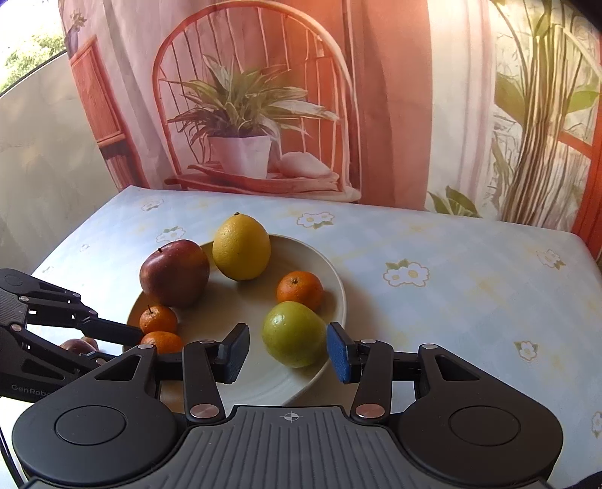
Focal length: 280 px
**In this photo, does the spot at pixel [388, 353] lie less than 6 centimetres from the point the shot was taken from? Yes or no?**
no

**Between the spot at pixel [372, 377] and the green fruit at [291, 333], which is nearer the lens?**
the spot at pixel [372, 377]

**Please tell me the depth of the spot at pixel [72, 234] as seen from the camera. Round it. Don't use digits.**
forty-six centimetres

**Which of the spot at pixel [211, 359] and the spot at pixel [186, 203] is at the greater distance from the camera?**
the spot at pixel [186, 203]

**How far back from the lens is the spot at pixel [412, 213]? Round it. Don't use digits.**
thirty-three centimetres

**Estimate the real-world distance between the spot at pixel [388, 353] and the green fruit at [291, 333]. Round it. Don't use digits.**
nine centimetres

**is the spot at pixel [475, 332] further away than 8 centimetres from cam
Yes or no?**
yes

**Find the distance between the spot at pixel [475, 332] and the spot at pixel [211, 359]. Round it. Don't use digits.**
twenty-one centimetres

